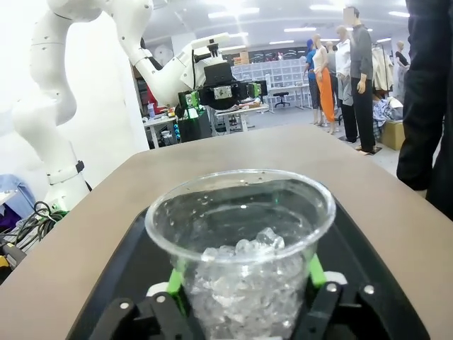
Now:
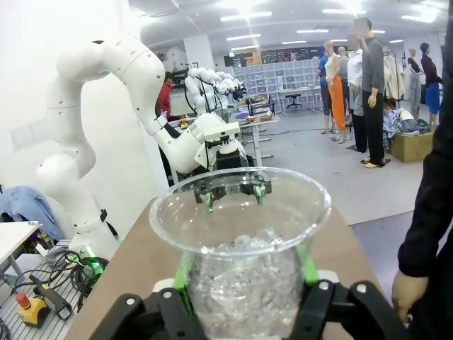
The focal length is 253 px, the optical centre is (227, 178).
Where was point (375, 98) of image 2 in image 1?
[364, 84]
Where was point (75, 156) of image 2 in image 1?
[55, 97]
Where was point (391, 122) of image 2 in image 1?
[381, 110]
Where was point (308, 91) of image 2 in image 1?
[296, 89]
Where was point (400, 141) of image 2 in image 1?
[391, 129]
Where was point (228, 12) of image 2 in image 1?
[217, 8]
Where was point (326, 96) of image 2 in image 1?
[314, 90]
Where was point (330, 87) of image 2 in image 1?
[318, 79]
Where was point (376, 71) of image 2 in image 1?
[364, 58]
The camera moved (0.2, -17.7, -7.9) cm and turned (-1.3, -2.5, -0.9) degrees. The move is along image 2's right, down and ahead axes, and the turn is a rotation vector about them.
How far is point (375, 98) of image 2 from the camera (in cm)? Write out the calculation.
In image 1: (364, 84)
Lens distortion: too large to triangulate
Depth by eye ≈ 235.9 cm
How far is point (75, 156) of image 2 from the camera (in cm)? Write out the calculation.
In image 1: (55, 97)
Lens distortion: too large to triangulate
Depth by eye ≈ 65.7 cm
